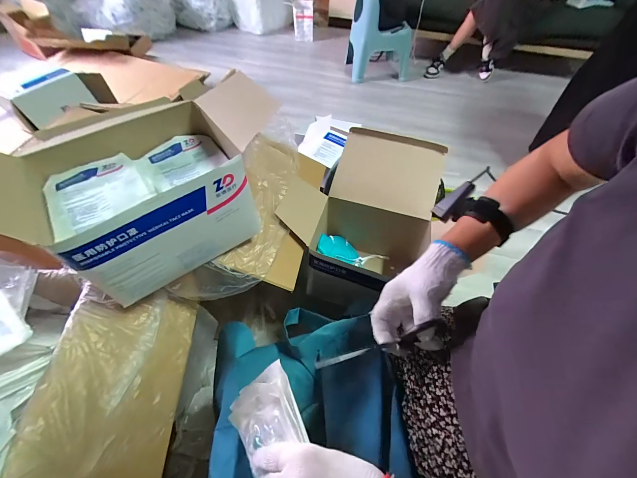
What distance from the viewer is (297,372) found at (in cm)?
44.9

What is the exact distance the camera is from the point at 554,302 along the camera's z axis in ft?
0.707

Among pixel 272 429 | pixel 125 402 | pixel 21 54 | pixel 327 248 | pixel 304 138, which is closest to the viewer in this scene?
pixel 272 429

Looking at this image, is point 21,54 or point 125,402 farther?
point 21,54

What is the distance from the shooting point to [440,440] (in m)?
0.344

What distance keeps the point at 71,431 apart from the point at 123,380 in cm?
7.8

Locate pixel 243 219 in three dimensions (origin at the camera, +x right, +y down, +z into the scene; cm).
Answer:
(-13.0, -3.4, 50.0)

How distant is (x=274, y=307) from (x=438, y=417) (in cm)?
79.0

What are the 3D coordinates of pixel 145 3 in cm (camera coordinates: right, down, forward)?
(-125.2, -170.6, 208.1)

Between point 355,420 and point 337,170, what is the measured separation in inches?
24.16

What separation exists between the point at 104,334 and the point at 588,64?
1829mm

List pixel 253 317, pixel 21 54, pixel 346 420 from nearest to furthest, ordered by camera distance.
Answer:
1. pixel 346 420
2. pixel 253 317
3. pixel 21 54

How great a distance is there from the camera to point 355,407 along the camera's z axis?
1.338ft

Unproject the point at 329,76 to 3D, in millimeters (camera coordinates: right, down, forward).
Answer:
(95, -1355, 2381)

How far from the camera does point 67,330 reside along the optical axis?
1.438 feet

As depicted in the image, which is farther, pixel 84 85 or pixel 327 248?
pixel 84 85

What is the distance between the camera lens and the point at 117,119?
0.562 meters

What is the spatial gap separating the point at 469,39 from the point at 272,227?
258.2 cm

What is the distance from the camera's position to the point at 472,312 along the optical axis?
1.345 feet

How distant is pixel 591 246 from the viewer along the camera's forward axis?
0.205 metres

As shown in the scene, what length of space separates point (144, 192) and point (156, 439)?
389 mm

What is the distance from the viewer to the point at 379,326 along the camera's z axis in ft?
1.337
